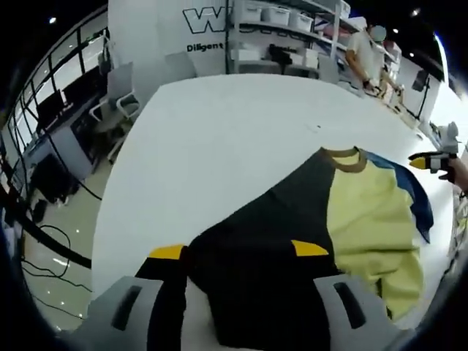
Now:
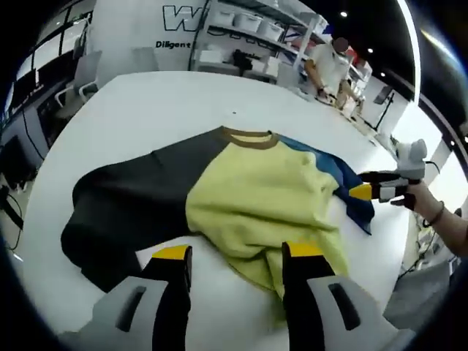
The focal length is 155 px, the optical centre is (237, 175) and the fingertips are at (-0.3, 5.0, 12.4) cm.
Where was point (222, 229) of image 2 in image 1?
[364, 266]
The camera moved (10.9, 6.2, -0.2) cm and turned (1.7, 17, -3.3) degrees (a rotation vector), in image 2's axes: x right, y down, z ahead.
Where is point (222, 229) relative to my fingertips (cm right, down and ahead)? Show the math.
Match in image 1: (364, 266)
Lens distortion: too large to triangulate
Depth by eye ≈ 13.9 cm
Right of the camera ≈ -1.4 cm
Down from the camera ≈ 5.1 cm
Offset = (right, down, depth) − fingertips = (-1.4, 5.1, 13.9) − (-0.3, 5.0, 12.4) = (-1.1, 0.1, 1.5) cm
Is that point where the fingertips would close? maybe
